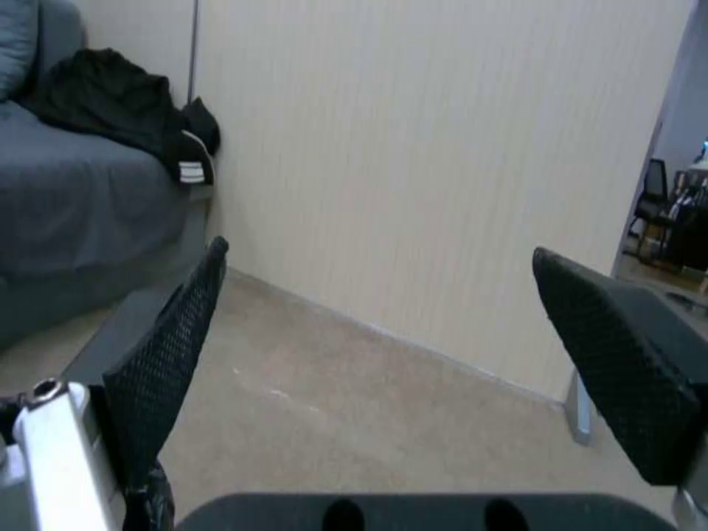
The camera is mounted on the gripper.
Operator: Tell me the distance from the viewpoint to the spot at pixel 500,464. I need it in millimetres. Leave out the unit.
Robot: 748
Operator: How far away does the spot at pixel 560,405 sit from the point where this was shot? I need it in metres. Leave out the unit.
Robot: 1.001
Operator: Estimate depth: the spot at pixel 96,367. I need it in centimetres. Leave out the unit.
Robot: 7.0
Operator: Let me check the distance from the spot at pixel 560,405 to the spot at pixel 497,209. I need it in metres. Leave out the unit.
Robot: 0.450
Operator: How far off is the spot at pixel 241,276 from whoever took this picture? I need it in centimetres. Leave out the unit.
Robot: 122.0
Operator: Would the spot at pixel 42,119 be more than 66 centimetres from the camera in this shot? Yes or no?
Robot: yes
